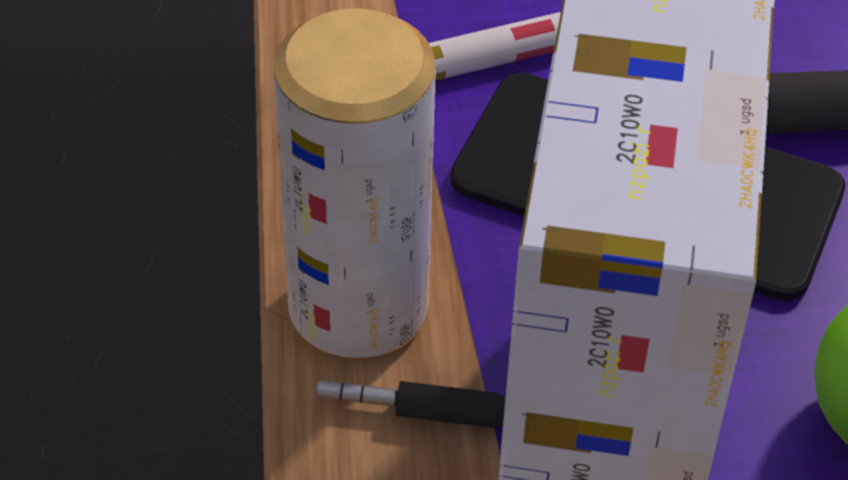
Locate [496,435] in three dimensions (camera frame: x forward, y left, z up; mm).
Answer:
(669, -26, -71)

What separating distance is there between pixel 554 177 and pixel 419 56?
5.89 inches

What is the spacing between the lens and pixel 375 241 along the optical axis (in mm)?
637

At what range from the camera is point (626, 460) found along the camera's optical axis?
1.677 feet

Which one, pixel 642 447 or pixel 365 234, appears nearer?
pixel 642 447

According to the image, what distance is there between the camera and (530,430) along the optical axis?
1.667 ft

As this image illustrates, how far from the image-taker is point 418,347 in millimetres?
695

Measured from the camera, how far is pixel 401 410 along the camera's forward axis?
66.6 centimetres

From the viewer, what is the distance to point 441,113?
2.543 ft

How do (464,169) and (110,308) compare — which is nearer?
(464,169)

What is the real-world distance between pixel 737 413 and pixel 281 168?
0.626ft

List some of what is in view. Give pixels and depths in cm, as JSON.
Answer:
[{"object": "plug", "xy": [425, 401], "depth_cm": 66.4}]

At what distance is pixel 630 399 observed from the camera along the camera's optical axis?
49.0 centimetres

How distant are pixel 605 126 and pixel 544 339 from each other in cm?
5.7

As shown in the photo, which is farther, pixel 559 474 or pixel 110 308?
pixel 110 308

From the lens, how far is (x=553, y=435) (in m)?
0.508

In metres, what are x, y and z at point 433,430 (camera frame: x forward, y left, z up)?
(0.671, -0.003, -0.069)

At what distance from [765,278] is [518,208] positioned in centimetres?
10.1
